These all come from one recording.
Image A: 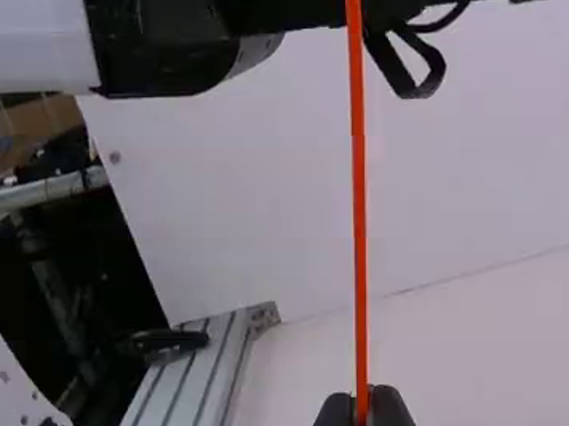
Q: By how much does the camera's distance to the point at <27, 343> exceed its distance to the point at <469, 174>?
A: 1337 millimetres.
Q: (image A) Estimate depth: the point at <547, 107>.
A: 786 millimetres.
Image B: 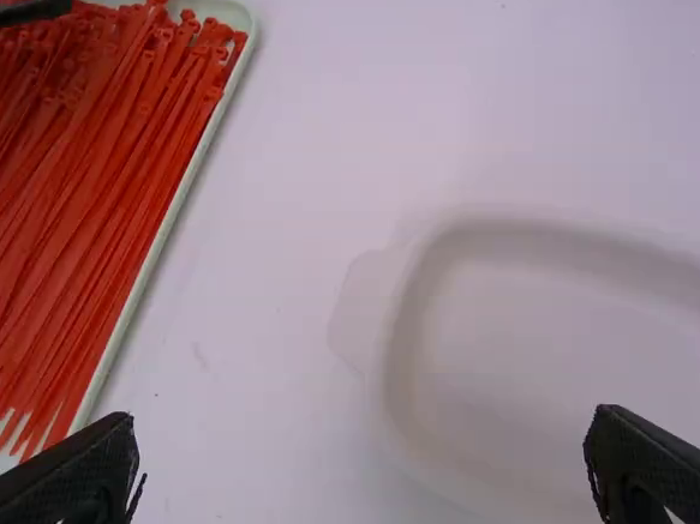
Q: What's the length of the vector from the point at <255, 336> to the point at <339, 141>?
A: 137 millimetres.
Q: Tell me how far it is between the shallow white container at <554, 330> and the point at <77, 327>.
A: 281 millimetres.
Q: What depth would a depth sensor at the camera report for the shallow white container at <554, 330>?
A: 253 millimetres.
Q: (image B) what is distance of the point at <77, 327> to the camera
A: 291 millimetres.
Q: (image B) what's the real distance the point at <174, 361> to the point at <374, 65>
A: 237 millimetres.
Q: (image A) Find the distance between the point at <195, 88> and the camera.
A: 254 millimetres.
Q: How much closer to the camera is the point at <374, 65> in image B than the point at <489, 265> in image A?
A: 532 millimetres.
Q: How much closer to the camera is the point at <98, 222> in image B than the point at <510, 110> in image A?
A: 479 millimetres.
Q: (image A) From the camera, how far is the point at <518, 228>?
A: 841 millimetres.
